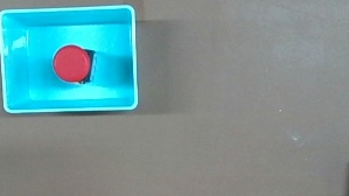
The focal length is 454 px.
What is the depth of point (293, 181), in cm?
55.4
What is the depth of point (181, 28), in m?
0.538
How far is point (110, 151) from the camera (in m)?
0.559
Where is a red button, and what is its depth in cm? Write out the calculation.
Position in the image: (71, 63)
Endpoints: (52, 60), (91, 67)
Span in pixels = sqrt((91 - 52)^2 + (67 - 60)^2) = 40 px
True span ≈ 4.1 cm
Distance = focal length * true span / span in pixels = 454 * 4.1 / 40 = 46.5 cm
